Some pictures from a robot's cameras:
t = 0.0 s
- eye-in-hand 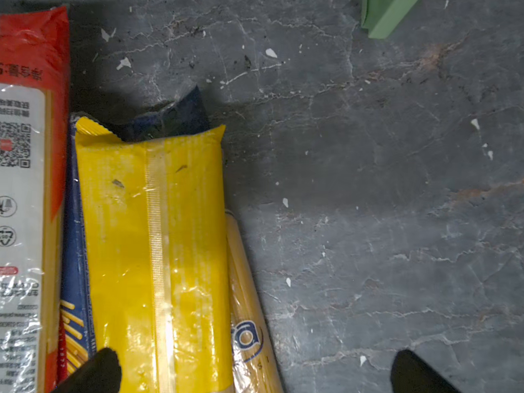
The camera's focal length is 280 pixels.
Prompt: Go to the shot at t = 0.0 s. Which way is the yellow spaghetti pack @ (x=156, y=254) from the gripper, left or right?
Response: left

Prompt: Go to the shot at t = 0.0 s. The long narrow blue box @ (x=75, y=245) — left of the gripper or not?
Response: yes

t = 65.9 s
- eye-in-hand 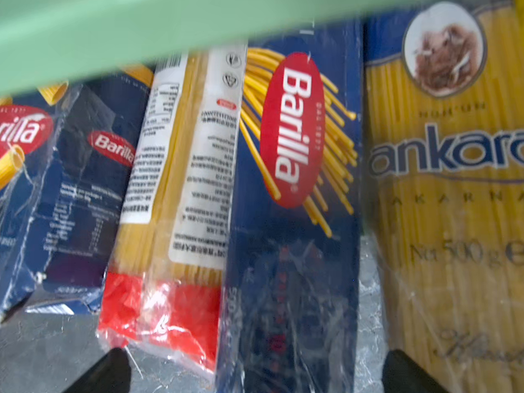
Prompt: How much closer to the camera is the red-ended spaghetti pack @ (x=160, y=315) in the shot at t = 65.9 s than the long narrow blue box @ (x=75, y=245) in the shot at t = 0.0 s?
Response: 26 mm

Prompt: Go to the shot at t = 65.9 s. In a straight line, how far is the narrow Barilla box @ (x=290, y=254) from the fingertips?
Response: approx. 47 mm

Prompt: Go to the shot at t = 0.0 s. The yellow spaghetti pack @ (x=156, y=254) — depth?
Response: approx. 162 mm

